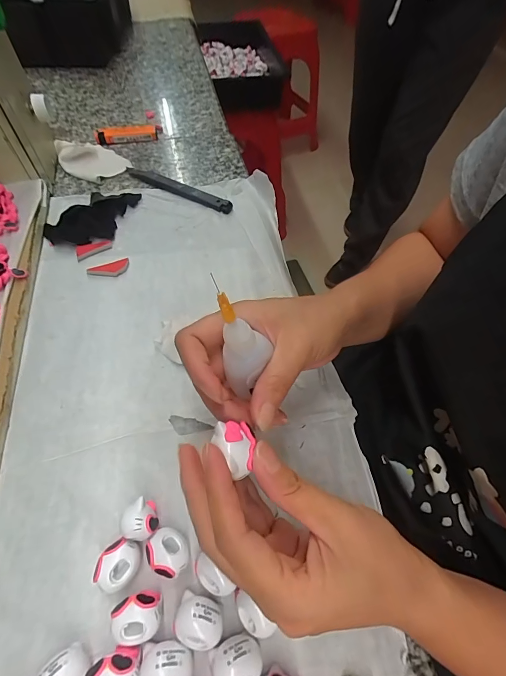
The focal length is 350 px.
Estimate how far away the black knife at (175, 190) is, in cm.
39.5
